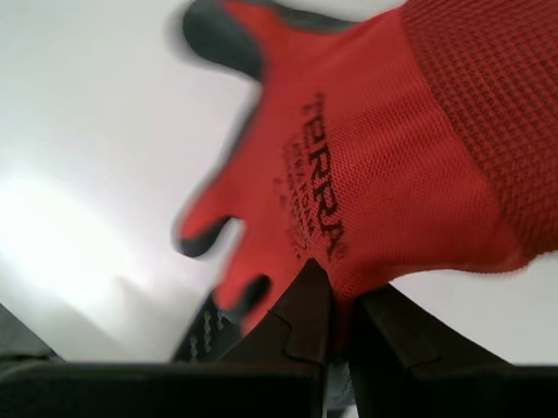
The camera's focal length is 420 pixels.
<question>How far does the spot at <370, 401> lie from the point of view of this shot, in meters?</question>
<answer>About 0.075 m.</answer>
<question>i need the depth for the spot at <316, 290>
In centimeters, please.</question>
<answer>About 8.5 cm.</answer>
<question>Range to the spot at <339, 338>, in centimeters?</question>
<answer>About 9.1 cm.</answer>
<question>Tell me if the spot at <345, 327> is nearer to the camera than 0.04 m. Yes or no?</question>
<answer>No.</answer>
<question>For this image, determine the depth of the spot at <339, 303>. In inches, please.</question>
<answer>About 3.5 in.</answer>
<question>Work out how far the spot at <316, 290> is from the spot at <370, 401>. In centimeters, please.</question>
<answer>About 2.2 cm.</answer>
